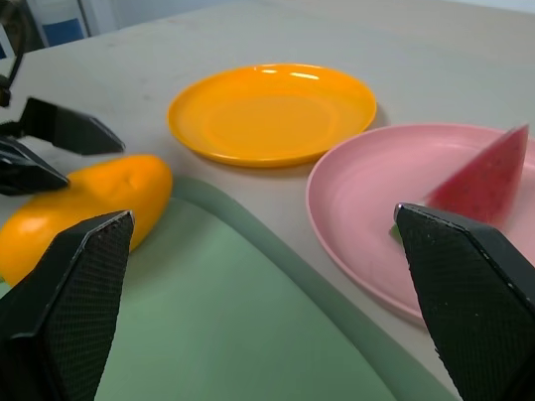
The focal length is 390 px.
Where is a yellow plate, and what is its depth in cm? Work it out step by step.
Location: (262, 115)
Opposite edges: (168, 115), (374, 115)
Size in the image = 374 - 168 = 206 px
True size: about 19.1 cm
Distance from the camera = focal length * true size / size in the image = 390 * 19.1 / 206 = 36.2 cm
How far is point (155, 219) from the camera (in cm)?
24.1
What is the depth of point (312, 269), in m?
0.234
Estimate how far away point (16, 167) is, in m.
0.195
